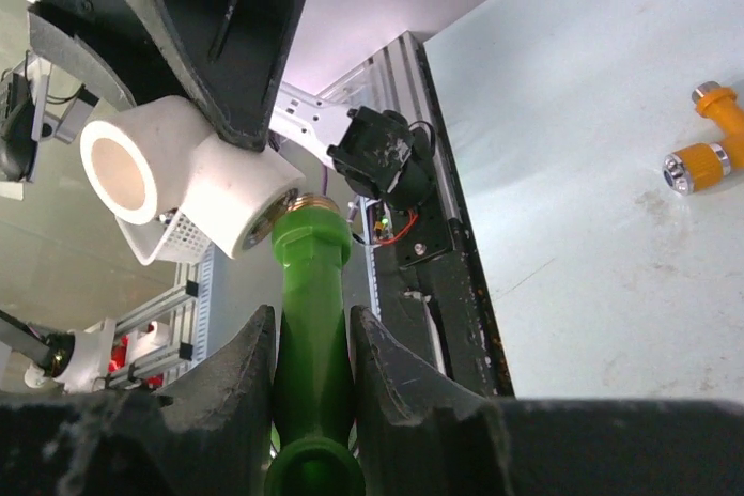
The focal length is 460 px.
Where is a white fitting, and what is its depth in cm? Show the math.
Pixel: (159, 163)
Endpoints: (88, 125), (253, 222)
Size in the image = sqrt((253 - 88)^2 + (222 - 125)^2) = 191 px
True size ≈ 5.7 cm
Depth = focal length * true size / size in the image = 460 * 5.7 / 191 = 13.7 cm
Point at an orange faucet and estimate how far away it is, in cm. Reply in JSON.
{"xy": [700, 165], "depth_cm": 36.9}
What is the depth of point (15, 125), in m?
0.55
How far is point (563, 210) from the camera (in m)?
0.47
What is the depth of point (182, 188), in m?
0.14
